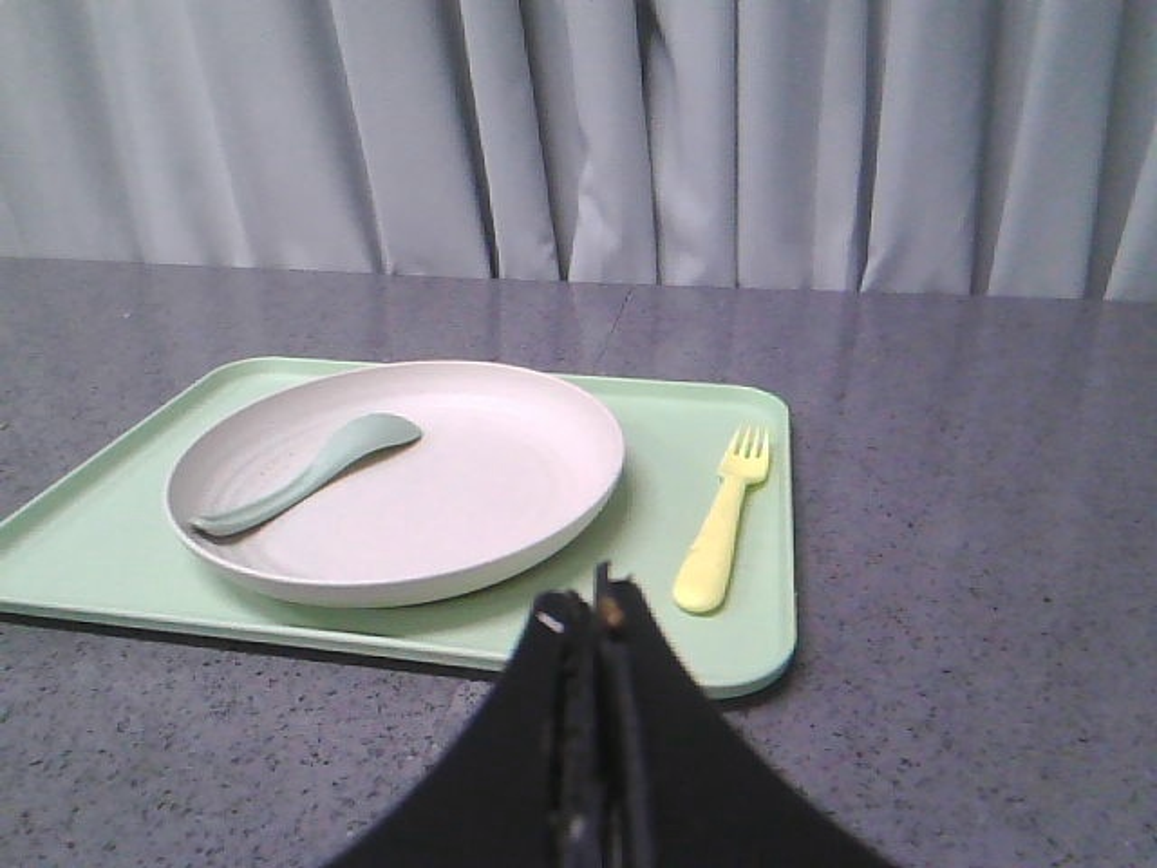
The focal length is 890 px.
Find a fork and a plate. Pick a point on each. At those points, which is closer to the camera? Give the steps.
Fork: at (705, 574), depth ≈ 39.4 cm
Plate: at (512, 469), depth ≈ 49.1 cm
Comparison: 39.4 < 49.1
Closer to the camera: fork
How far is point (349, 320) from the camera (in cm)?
72.6
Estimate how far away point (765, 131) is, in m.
0.719
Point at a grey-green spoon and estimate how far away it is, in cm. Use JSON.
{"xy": [375, 433], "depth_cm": 50.1}
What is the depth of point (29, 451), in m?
0.536
